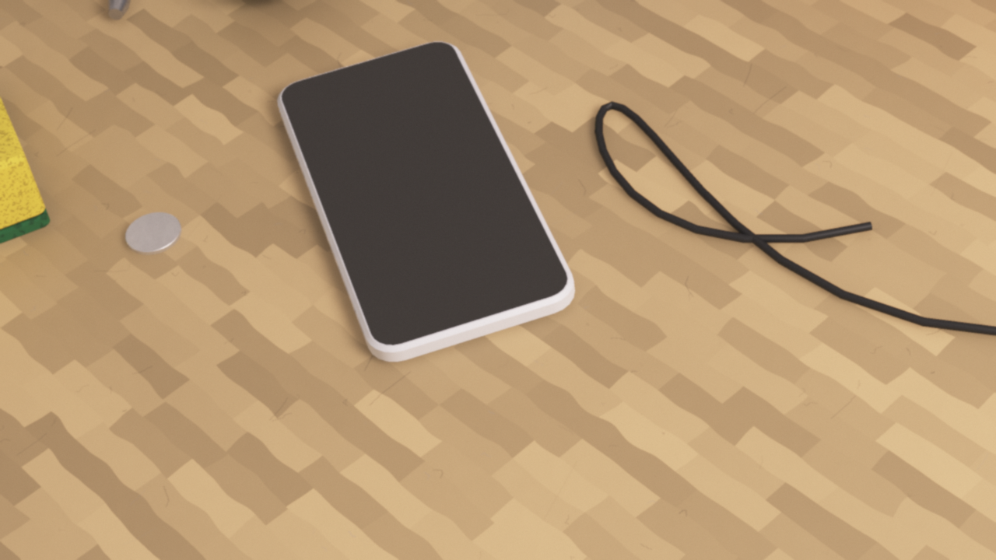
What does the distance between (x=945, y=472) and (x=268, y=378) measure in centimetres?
23.4

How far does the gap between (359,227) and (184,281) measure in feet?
0.23

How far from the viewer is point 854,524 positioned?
608 millimetres

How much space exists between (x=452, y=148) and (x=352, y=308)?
0.08 m

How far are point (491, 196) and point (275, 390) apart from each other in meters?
0.11

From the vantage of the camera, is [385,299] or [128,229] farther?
[128,229]

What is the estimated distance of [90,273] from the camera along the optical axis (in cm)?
72.7

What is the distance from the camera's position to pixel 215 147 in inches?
30.27

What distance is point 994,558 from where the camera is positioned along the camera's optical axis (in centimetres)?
59.3

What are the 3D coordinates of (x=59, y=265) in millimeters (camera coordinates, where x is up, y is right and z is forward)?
(5, -166, 732)

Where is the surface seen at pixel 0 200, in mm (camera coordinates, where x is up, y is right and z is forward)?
(30, -188, 729)

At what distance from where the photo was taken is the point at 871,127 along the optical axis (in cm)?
73.4

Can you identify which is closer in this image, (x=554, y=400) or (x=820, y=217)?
(x=554, y=400)

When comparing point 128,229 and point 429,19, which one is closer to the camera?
point 128,229

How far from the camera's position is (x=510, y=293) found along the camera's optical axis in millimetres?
683

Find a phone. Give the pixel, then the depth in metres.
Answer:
[422,202], 0.721 metres

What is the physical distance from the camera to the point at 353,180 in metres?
0.73

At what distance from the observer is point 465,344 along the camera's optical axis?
680 millimetres
